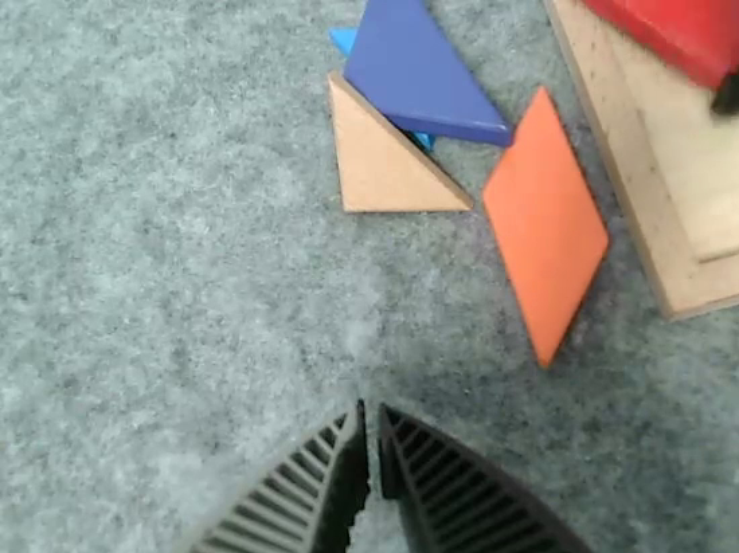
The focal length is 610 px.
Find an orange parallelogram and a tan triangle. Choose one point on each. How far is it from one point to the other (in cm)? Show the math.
Orange parallelogram: at (544, 235), depth ≈ 14.1 cm
Tan triangle: at (383, 167), depth ≈ 14.7 cm
Offset in the image plane ≈ 4.1 cm
Depth offset = 14.7 − 14.1 = 0.6 cm
Total distance = √(offset in the image plane² + depth offset²) = √(4.1² + 0.6²) = 4.1 cm
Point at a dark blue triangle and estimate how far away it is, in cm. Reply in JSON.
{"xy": [418, 69], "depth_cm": 15.6}
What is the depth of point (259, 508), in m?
0.094
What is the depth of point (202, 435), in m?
0.146
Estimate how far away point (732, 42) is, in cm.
13.7
